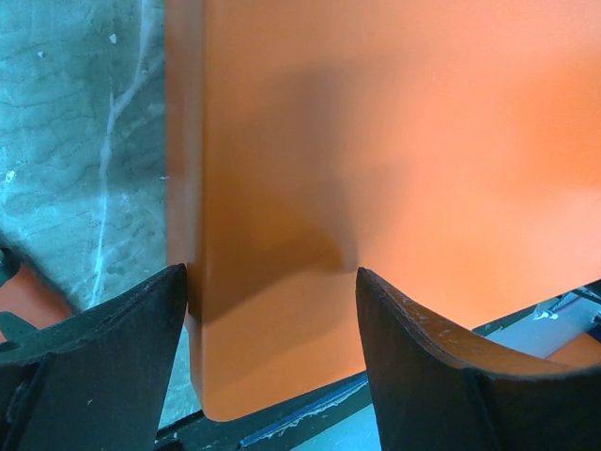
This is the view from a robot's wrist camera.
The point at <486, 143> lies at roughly 161mm from the camera.
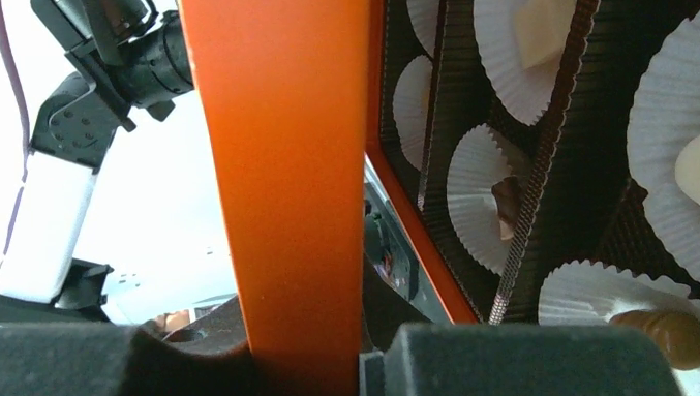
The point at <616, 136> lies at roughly 159mm from the camera.
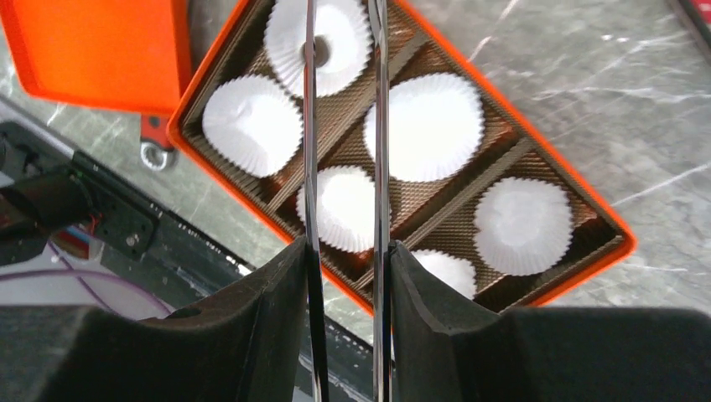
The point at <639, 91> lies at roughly 266mm from the camera.
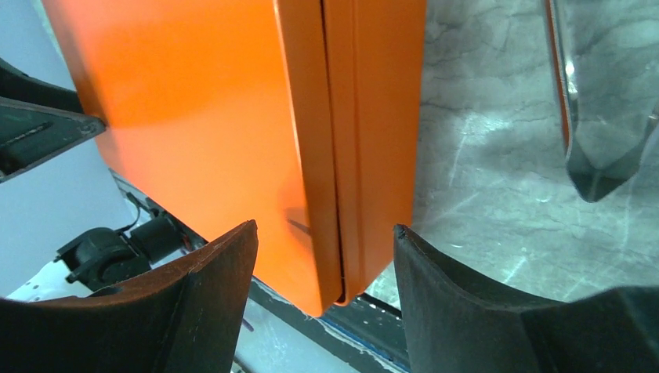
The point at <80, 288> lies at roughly 437mm from the camera.
